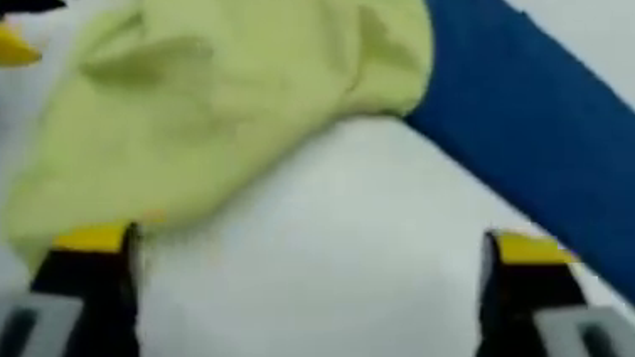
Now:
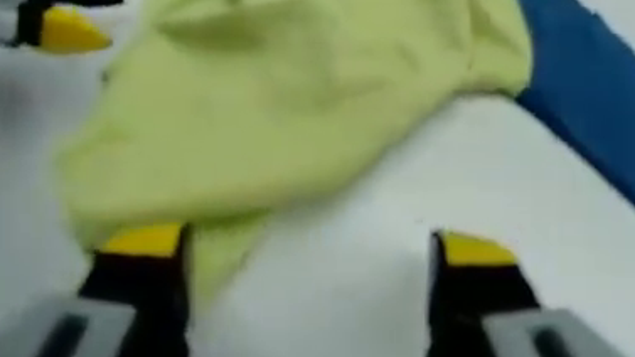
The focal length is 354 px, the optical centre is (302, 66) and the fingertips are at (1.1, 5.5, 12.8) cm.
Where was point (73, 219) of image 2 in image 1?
[13, 244]
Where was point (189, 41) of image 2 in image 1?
[106, 79]
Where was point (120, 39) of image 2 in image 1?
[55, 79]
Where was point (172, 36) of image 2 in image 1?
[92, 76]
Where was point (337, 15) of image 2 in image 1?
[233, 44]
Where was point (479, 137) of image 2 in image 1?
[354, 161]
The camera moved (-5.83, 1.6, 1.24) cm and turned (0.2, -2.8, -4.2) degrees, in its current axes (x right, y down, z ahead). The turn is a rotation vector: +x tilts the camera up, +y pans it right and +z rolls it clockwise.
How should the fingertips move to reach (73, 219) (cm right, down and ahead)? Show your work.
Same point in image 1: (13, 244)
Lens distortion: too large to triangulate
Estimated depth ~ 14.3 cm
Right of the camera ~ -11.9 cm
Down from the camera ~ 7.9 cm
Offset = (right, down, depth) - fingertips = (-11.9, 7.9, 14.3) - (1.1, 5.5, 12.8) = (-13.0, 2.4, 1.5) cm
If I closed now, would that point be between the fingertips? no
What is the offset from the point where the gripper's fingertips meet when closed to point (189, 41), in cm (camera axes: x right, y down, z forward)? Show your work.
Same point in image 1: (106, 79)
Lens distortion: too large to triangulate
Estimated depth ~ 22.6 cm
Right of the camera ~ -7.5 cm
Down from the camera ~ -1.7 cm
Offset = (right, down, depth) - fingertips = (-7.5, -1.7, 22.6) - (1.1, 5.5, 12.8) = (-8.6, -7.2, 9.8) cm
If I closed now, would that point be between the fingertips? no
